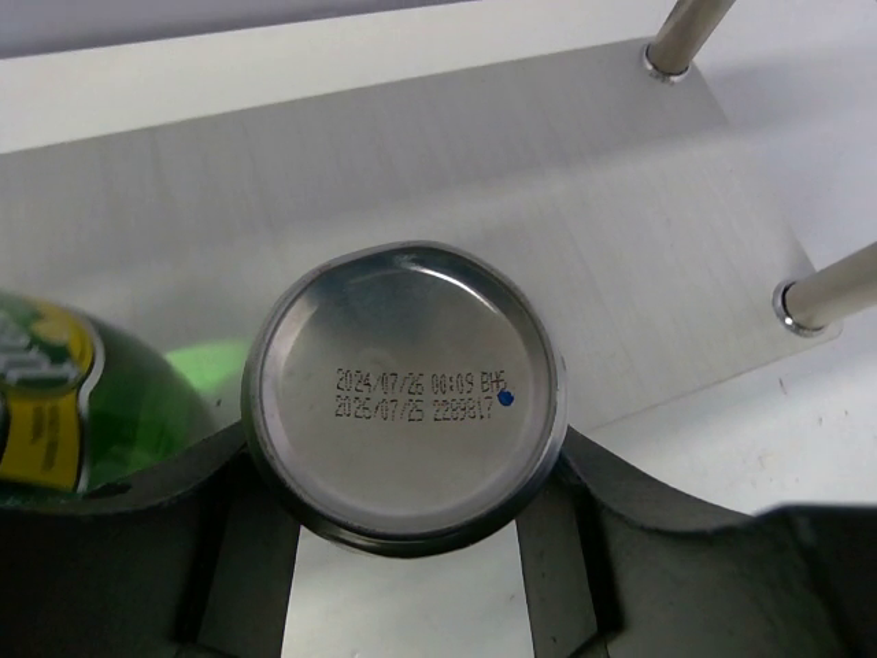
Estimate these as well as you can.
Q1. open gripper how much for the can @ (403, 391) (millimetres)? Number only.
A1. 52

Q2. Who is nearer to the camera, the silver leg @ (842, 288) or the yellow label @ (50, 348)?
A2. yellow label

